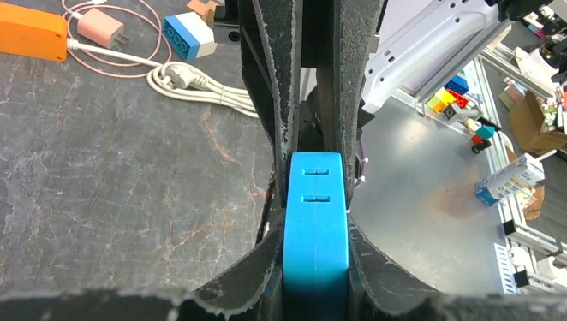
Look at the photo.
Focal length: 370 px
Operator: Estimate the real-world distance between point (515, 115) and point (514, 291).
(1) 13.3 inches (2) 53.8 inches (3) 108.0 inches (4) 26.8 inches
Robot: 3
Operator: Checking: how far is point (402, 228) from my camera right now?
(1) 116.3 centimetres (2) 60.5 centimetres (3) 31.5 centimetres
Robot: 2
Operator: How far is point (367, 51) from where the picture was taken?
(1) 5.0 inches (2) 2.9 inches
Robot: 1
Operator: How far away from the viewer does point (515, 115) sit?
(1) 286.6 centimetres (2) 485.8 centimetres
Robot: 1
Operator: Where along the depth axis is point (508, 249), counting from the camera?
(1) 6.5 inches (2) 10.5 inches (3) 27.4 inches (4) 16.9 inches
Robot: 3
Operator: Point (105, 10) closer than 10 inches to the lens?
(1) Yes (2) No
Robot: 2
